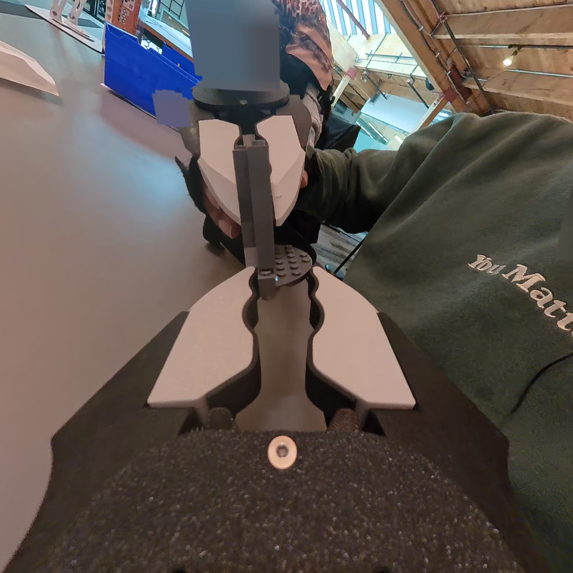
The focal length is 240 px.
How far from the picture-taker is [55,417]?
118mm

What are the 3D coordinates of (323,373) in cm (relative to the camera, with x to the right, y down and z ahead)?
(1.1, 2.5, 7.0)

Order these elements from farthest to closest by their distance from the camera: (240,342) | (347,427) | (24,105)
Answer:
(24,105), (240,342), (347,427)

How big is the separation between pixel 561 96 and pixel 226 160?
18.970 feet

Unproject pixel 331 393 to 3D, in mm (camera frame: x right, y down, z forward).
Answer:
(13, 30, 68)

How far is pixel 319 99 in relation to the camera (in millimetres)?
1086

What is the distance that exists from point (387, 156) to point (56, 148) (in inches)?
16.99

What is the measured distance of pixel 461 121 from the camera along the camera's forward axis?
0.933ft

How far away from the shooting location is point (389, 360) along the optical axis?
75mm

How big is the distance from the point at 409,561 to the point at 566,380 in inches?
8.24

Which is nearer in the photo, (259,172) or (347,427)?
(347,427)

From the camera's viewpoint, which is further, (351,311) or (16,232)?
(16,232)

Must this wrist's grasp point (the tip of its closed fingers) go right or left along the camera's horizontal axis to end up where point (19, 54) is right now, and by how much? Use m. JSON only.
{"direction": "left", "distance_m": 0.394}

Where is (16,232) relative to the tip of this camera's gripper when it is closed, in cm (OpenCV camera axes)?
(-19.2, -3.0, 2.9)

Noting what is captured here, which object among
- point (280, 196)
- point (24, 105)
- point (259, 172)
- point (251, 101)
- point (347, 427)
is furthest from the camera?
point (24, 105)

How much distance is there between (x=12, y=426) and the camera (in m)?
0.108

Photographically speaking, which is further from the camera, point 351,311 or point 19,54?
point 19,54

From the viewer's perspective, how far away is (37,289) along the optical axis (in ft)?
0.503

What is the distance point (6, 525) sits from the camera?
0.090 metres

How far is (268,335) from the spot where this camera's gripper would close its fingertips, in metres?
0.114

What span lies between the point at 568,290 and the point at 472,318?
0.194 feet

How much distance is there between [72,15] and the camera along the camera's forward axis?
74.8 cm

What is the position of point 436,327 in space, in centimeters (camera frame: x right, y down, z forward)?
(13.1, 3.6, 21.0)

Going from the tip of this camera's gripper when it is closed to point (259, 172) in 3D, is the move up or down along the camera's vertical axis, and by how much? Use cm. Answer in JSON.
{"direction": "up", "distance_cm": 3.9}

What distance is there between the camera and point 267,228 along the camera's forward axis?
0.111 metres

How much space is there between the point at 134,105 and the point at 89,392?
641 millimetres

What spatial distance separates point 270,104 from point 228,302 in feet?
0.521
